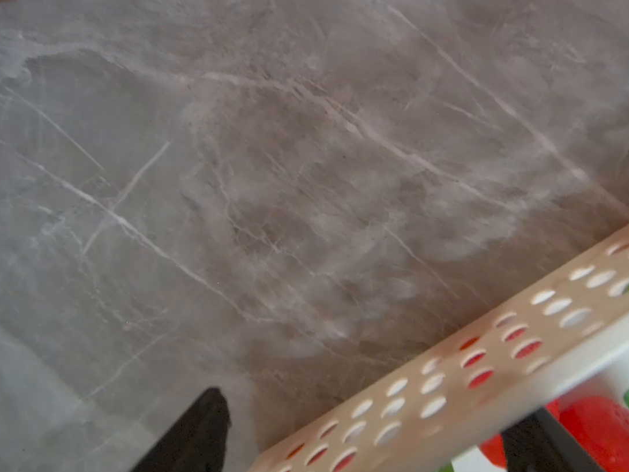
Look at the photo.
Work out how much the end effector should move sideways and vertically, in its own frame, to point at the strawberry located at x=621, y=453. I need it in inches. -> right by 3.3 inches, then down by 1.7 inches
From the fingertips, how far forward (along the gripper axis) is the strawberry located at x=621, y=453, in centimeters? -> 1.4 centimeters
